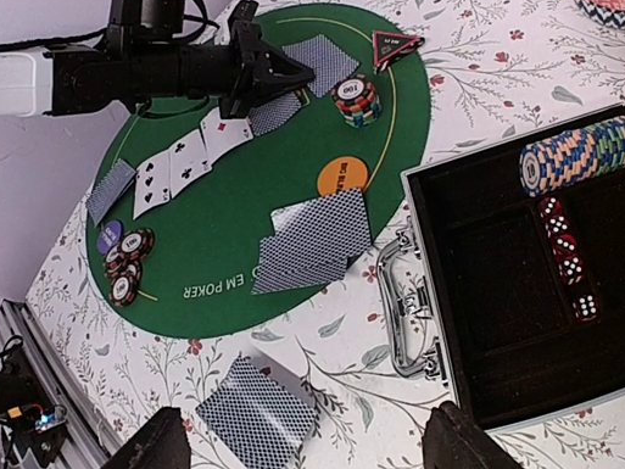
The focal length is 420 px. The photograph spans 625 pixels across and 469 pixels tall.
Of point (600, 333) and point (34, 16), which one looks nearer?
point (600, 333)

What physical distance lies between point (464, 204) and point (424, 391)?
0.470 ft

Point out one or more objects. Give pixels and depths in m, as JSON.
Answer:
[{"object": "face-down deck", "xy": [260, 412], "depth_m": 0.304}, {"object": "table", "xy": [335, 345], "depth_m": 0.318}, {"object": "green mat", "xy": [213, 235], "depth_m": 0.417}, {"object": "orange button", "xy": [341, 176], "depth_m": 0.378}]

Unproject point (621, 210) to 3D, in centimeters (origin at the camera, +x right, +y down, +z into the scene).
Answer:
(22.7, -1.5, 24.7)

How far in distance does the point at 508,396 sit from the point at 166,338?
31.3 cm

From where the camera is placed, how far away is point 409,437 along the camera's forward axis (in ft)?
0.87

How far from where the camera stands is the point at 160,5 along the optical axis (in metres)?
0.31

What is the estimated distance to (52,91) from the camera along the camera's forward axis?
0.29 meters

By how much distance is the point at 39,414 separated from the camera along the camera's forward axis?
397 millimetres

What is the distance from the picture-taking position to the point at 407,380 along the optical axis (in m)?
0.28

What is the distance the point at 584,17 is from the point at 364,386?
43.2 centimetres

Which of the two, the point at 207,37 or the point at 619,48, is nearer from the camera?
the point at 619,48

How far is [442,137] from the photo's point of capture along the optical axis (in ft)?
1.17

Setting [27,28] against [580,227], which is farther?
[27,28]

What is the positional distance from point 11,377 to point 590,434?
0.59 metres

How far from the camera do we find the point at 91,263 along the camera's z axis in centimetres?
48.8

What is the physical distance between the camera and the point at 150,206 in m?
0.48

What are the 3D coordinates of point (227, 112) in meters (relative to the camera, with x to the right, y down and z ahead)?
(-0.090, -0.129, 0.422)
